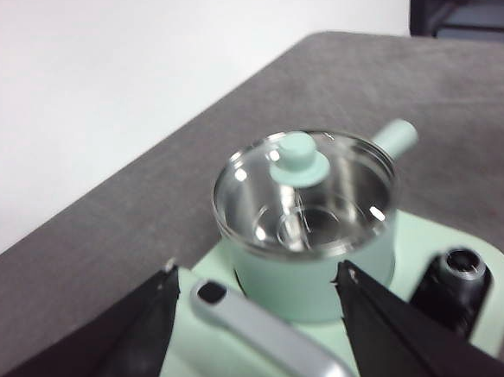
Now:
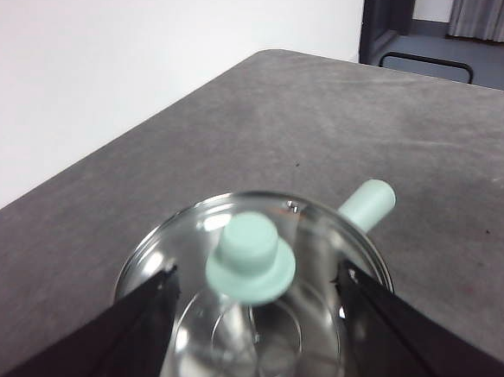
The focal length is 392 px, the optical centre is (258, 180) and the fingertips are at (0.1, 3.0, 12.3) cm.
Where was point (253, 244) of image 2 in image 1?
[299, 147]
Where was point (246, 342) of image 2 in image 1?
[301, 234]
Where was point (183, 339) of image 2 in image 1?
[260, 233]
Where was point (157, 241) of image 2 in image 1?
[240, 162]
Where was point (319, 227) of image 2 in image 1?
[349, 150]
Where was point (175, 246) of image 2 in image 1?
[251, 168]
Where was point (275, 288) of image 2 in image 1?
[315, 177]
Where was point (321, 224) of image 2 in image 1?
[350, 148]
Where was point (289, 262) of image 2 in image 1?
[324, 163]
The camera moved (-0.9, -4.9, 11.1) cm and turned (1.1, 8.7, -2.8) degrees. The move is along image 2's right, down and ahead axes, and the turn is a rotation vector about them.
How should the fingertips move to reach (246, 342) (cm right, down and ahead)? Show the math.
In image 1: (301, 234)
Lens distortion: small
With the camera's turn undone = (301, 234) rotated by (-1.1, -8.7, 2.8) degrees = (238, 242)
Shift in y = 242 − 342 = -100 px
Pixels from centre = 242 − 180 = 62 px
Depth = (focal length × move down − pixels from centre × move ahead) ÷ shift = (392 × (-4.9) − 62 × 11.1) ÷ (-100) = (-1920.8 − 688.2) ÷ (-100) = -2609 ÷ (-100) = 26.1 cm
Right of the camera = (x − centre x) × depth ÷ focal length = (246 − 258) × 26.1 ÷ 392 = -0.8 cm
Down from the camera = (y − centre y) × depth ÷ focal length = (342 − 180) × 26.1 ÷ 392 = 10.8 cm
From the fingertips = (right, down, depth) − fingertips = (-0.8, 10.8, 26.1) − (0.1, 3.0, 12.3) = (-0.9, 7.8, 13.8) cm
Would closing now pinch that exact spot? no
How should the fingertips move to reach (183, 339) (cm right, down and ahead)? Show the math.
In image 1: (260, 233)
Lens distortion: small
With the camera's turn undone = (260, 233) rotated by (-1.1, -8.7, 2.8) degrees = (197, 240)
Shift in y = 240 − 339 = -99 px
Pixels from centre = 240 − 180 = 60 px
Depth = (focal length × move down − pixels from centre × move ahead) ÷ shift = (392 × (-4.9) − 60 × 11.1) ÷ (-99) = (-1920.8 − 666) ÷ (-99) = -2586.8 ÷ (-99) = 26.1 cm
Right of the camera = (x − centre x) × depth ÷ focal length = (183 − 258) × 26.1 ÷ 392 = -5.0 cm
Down from the camera = (y − centre y) × depth ÷ focal length = (339 − 180) × 26.1 ÷ 392 = 10.6 cm
From the fingertips = (right, down, depth) − fingertips = (-5.0, 10.6, 26.1) − (0.1, 3.0, 12.3) = (-5.1, 7.6, 13.8) cm
Would closing now pinch that exact spot? no
